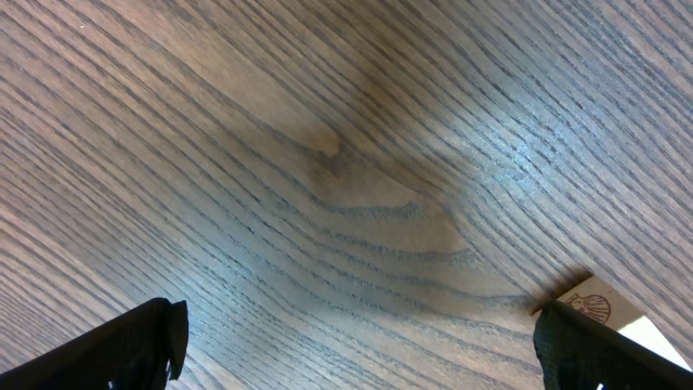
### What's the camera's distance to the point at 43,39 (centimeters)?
14.0

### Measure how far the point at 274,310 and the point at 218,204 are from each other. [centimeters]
5.4

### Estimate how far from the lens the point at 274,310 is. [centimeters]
15.9

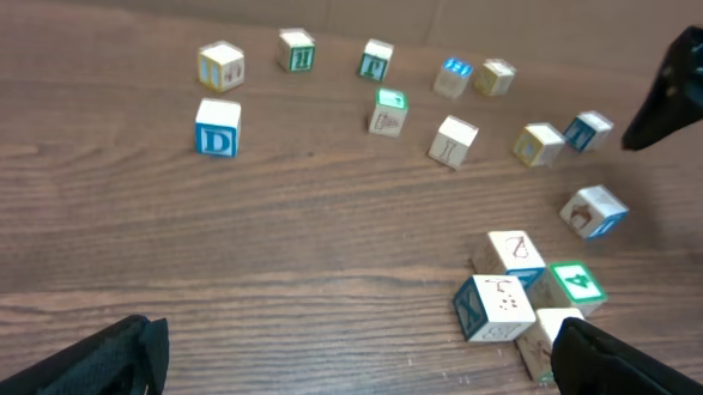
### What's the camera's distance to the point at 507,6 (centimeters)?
54.4

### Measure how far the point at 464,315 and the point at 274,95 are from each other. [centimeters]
26.7

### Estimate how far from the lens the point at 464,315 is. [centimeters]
23.8

